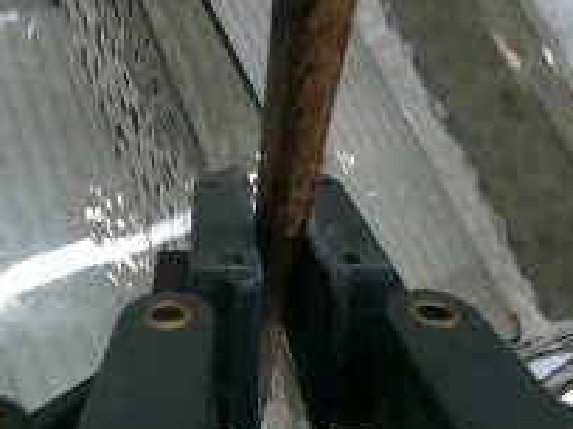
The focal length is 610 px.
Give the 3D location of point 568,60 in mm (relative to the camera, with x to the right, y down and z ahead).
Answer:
(205, -114, 465)

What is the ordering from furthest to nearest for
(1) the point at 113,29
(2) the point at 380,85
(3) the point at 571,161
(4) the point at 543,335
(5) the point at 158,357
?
(2) the point at 380,85 → (4) the point at 543,335 → (3) the point at 571,161 → (1) the point at 113,29 → (5) the point at 158,357

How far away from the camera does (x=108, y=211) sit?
0.254 metres

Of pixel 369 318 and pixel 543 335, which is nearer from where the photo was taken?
pixel 369 318

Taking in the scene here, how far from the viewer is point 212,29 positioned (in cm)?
22.6

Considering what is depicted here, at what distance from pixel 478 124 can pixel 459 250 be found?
0.227 ft

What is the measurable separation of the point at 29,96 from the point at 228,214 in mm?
198

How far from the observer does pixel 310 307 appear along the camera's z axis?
0.087 metres

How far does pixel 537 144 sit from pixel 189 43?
0.579 feet

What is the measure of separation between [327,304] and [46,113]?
0.215 meters

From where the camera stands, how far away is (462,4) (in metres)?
0.320

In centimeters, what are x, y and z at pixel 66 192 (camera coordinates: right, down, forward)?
(-9.3, -0.9, 24.9)

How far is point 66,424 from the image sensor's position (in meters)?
0.066

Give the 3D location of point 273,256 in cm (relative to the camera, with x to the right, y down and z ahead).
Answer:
(-0.2, 0.6, 9.1)

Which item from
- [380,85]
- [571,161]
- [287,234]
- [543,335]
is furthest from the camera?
[380,85]

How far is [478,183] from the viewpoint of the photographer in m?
0.343

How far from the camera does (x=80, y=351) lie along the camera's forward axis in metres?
0.231

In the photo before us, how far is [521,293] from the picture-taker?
341mm

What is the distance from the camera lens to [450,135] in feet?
1.140

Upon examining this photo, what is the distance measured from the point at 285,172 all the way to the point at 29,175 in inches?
7.74

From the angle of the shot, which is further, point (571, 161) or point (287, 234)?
point (571, 161)

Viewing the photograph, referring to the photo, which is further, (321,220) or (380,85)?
(380,85)

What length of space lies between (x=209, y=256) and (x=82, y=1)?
215mm
